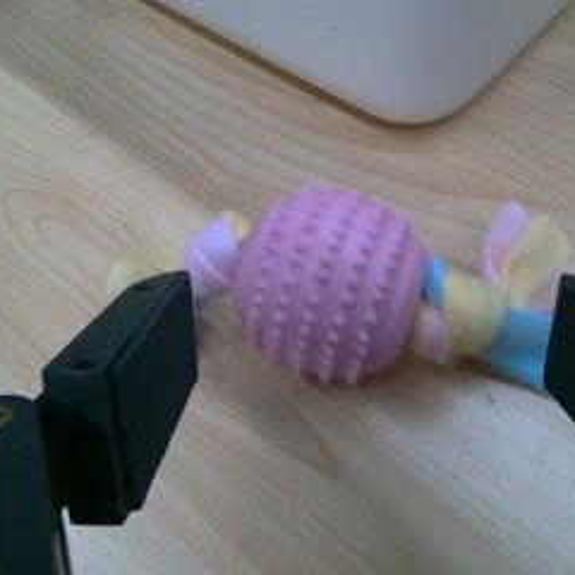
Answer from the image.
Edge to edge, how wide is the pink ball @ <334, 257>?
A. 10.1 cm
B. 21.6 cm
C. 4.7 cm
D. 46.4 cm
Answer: C
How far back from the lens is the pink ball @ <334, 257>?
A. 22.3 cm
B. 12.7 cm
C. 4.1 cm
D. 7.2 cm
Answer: B
